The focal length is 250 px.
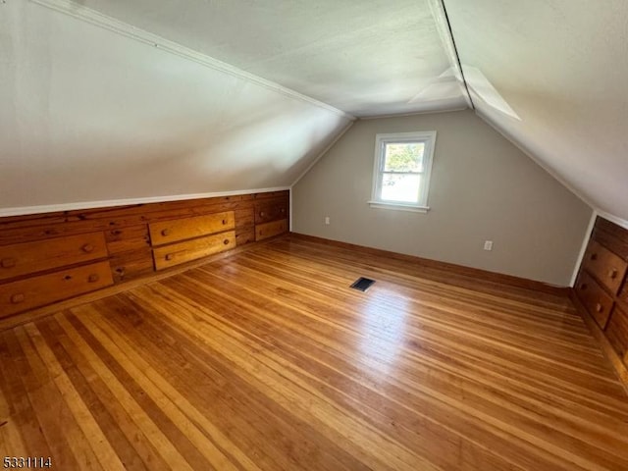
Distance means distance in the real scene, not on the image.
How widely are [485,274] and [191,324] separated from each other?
329cm

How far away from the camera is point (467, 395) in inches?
60.7

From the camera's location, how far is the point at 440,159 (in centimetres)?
318

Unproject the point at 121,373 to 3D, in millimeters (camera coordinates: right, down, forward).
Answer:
(-1248, 892, 1648)

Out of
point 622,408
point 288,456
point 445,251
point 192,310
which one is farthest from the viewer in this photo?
point 445,251

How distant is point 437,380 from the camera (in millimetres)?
1652

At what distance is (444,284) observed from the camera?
9.76ft

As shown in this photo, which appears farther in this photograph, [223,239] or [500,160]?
[223,239]

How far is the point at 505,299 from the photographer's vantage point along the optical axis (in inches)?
104

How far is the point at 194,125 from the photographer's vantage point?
208 centimetres

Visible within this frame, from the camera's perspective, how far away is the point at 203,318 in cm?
225

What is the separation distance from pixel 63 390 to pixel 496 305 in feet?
11.4

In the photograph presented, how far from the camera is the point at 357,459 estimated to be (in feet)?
3.95

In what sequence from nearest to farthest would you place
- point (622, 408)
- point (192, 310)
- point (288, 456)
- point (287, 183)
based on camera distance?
point (288, 456) → point (622, 408) → point (192, 310) → point (287, 183)

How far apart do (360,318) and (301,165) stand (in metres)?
2.65

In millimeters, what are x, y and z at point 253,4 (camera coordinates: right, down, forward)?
(-271, -1037, 1143)

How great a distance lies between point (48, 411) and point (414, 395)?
2.07 m

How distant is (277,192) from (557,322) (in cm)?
387

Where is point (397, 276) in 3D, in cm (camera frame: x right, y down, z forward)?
(104, 51, 316)

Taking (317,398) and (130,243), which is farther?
(130,243)

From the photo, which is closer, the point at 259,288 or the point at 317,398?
the point at 317,398

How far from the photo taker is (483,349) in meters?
1.93

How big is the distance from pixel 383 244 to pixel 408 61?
2.53 m
